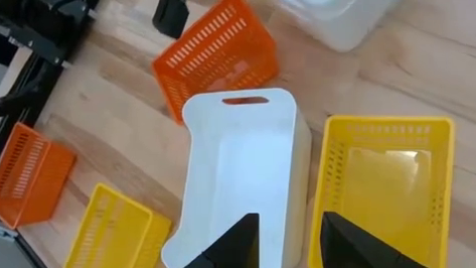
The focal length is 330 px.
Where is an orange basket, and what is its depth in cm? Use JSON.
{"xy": [40, 168], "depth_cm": 53.0}
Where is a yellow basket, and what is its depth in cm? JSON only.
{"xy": [387, 154], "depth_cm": 35.4}
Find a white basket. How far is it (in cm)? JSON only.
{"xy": [251, 137], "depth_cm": 43.0}
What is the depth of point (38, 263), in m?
0.569
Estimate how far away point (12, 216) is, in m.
0.553
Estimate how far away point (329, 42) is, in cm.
37.4
